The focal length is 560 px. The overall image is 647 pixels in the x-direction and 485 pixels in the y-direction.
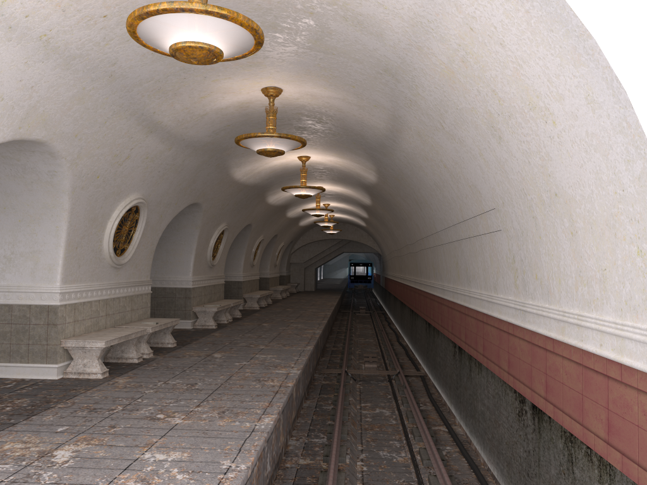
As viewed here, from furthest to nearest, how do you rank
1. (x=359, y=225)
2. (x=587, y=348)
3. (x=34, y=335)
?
1. (x=359, y=225)
2. (x=34, y=335)
3. (x=587, y=348)

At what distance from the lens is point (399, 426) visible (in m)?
9.43

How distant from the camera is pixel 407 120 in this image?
701cm

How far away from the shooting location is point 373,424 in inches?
376

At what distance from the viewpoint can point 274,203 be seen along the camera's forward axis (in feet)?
59.9

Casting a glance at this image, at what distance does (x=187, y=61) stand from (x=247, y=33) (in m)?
0.50

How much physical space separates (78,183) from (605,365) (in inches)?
249

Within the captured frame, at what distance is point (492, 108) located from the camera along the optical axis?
4.63 meters

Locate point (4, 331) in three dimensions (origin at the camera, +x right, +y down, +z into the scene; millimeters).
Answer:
(-4250, 1190, 7456)

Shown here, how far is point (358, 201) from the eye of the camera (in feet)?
62.7

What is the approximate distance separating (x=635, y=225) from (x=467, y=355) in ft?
19.4

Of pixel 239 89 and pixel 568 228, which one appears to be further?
pixel 239 89

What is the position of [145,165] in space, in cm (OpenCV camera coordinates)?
(-274, -118, 860)

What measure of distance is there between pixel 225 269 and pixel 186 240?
6208mm

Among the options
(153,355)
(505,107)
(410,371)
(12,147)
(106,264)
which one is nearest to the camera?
(505,107)

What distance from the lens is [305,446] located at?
26.0ft

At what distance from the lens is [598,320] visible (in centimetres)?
379

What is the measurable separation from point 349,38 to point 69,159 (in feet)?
12.0

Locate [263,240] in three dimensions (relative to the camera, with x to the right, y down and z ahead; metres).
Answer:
(-2.30, -0.06, 21.38)

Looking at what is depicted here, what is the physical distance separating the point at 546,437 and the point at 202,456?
10.1 feet

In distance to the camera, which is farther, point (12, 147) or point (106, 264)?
point (106, 264)

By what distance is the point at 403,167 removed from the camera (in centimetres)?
955

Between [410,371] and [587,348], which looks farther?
[410,371]
